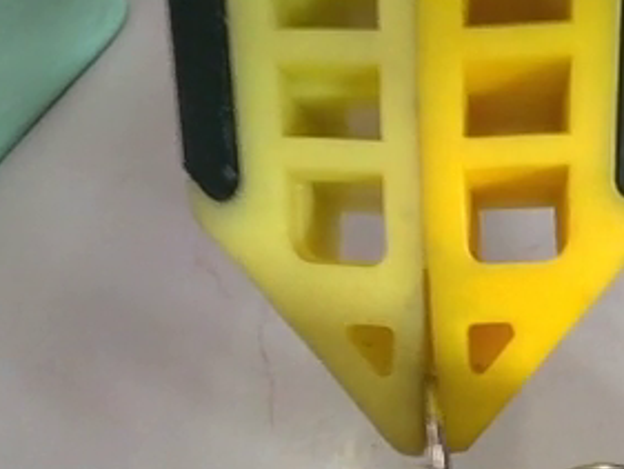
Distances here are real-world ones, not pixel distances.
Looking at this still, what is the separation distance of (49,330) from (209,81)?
0.273 metres

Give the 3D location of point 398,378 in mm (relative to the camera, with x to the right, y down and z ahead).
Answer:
(9, 15, 93)

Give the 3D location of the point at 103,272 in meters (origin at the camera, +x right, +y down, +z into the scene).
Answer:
(-0.079, 0.014, 0.349)

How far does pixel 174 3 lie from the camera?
0.087 m

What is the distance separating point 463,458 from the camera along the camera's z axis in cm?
22.2

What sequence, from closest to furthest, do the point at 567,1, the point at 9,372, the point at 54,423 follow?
1. the point at 567,1
2. the point at 54,423
3. the point at 9,372

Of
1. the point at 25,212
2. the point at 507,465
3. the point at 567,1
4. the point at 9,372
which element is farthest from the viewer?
the point at 25,212

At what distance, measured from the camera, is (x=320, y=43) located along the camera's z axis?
3.35 inches

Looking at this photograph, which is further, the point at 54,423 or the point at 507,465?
the point at 54,423

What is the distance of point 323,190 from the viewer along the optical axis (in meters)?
0.093

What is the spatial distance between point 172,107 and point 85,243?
0.075 metres

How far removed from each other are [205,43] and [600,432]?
0.160 metres

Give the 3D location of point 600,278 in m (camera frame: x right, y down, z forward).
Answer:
(0.029, 0.005, 0.086)

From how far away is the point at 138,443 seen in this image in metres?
0.283

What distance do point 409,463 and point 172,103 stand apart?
0.750 feet

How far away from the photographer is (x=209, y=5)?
0.282 feet

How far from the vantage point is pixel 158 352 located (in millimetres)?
305

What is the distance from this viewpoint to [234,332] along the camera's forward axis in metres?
0.293

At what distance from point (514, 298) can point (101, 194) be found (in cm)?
31.7

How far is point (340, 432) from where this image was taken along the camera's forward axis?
9.73 inches

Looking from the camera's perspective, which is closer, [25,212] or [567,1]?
[567,1]

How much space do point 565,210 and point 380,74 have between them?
2.3 cm
